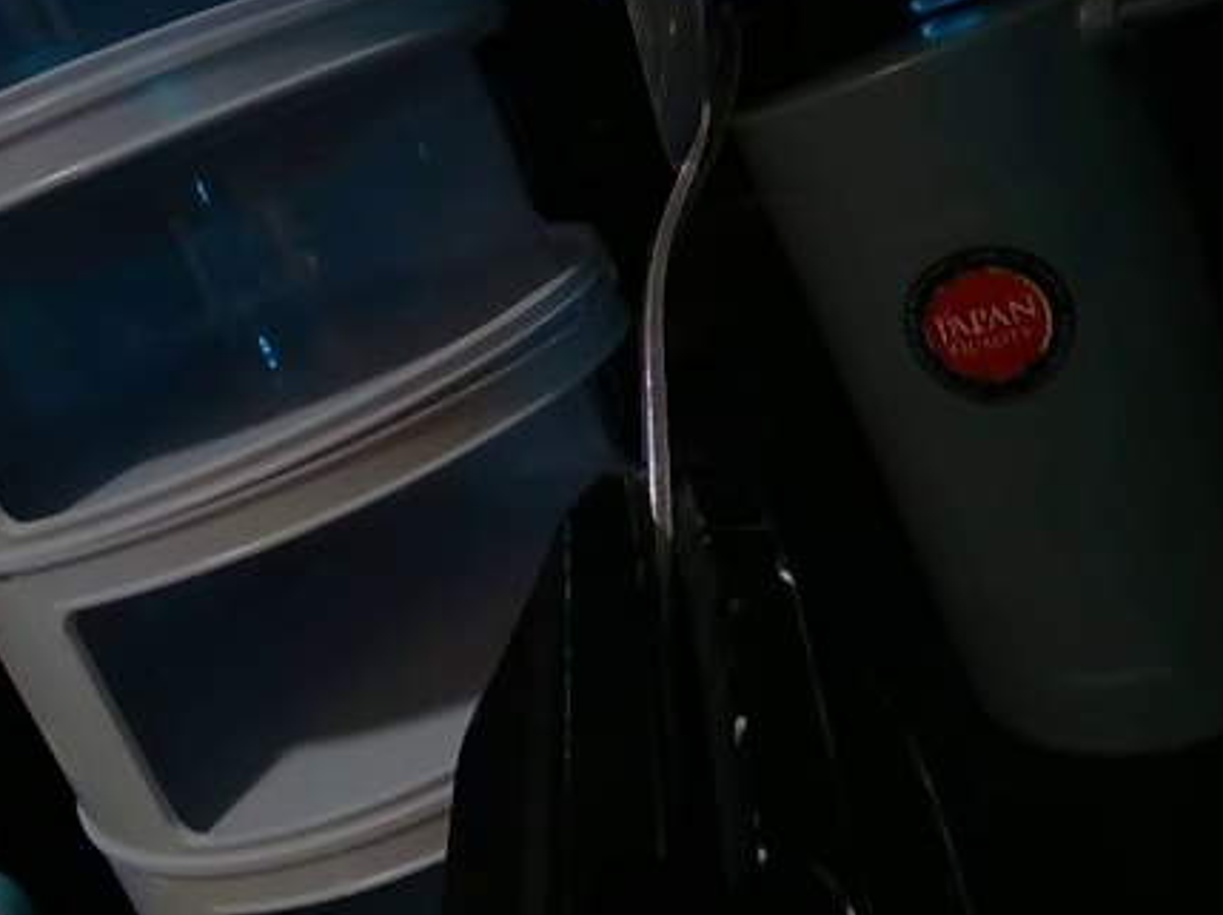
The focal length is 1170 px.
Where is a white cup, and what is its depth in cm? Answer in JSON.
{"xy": [1016, 406], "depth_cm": 34.4}
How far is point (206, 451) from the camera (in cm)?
31.2
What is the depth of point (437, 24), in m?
0.34
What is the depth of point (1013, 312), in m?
0.34
